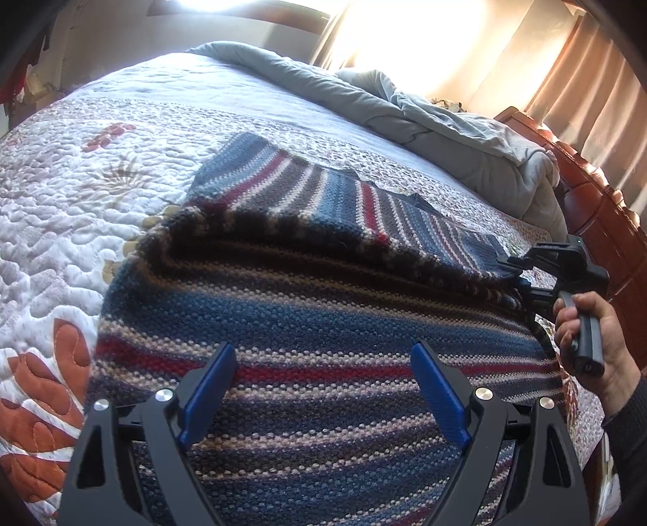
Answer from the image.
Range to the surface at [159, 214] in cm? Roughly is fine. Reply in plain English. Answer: In camera coordinates, the surface at [159, 214] has a depth of 17 centimetres.
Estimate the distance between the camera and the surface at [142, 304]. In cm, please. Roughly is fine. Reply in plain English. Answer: The camera's distance to the surface at [142, 304] comes out to 11 centimetres.
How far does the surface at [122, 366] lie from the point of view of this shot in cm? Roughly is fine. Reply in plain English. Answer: The depth of the surface at [122, 366] is 8 centimetres.
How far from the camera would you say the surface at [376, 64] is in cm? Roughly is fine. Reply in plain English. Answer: Looking through the camera, the surface at [376, 64] is about 124 centimetres away.
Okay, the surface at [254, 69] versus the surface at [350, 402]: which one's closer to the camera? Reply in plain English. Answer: Comparing the surface at [254, 69] with the surface at [350, 402], the nearer to the camera is the surface at [350, 402].
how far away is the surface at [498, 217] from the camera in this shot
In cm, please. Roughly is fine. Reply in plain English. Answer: The camera's distance to the surface at [498, 217] comes out to 60 centimetres.
